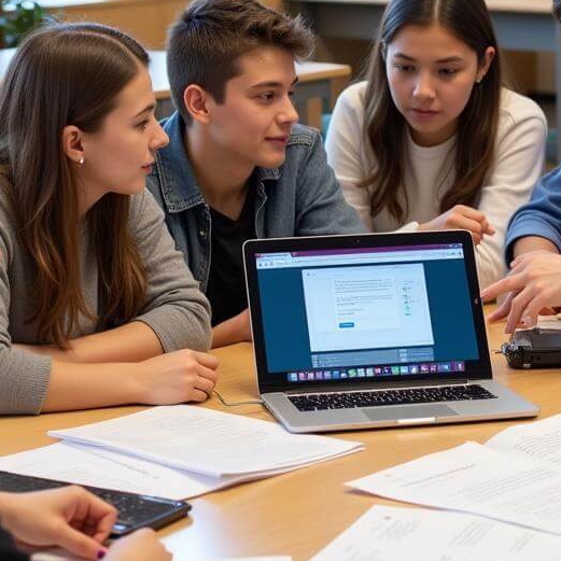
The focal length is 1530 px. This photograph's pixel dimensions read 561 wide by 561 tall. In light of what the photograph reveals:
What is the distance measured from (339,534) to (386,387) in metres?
0.48

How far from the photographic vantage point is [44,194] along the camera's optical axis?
2003 millimetres

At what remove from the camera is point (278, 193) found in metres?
2.53

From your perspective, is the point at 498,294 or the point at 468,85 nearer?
the point at 498,294

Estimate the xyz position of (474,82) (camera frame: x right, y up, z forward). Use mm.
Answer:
(362, 370, 2840)

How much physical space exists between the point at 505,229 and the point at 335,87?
11.6 ft

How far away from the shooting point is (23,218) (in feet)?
6.56

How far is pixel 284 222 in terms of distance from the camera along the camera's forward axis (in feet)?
8.32

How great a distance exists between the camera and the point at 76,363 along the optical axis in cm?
195

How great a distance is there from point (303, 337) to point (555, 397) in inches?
12.7

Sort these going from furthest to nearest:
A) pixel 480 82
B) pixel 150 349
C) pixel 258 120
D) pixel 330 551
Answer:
pixel 480 82, pixel 258 120, pixel 150 349, pixel 330 551

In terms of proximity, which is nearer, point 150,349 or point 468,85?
point 150,349

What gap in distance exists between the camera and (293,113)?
97.9 inches

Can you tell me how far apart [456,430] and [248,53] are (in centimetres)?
90

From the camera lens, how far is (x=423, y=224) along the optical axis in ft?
9.14

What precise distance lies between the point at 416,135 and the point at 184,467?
142 cm

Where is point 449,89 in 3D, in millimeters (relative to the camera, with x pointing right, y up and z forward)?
(309, 348, 2781)

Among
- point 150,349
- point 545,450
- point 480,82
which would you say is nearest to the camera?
point 545,450

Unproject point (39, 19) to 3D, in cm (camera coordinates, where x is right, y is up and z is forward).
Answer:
(-86, 93, 548)

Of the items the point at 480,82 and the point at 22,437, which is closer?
the point at 22,437

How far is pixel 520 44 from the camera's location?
5.96 meters

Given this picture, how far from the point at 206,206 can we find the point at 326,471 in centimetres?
90

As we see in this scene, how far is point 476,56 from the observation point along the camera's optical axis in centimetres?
281
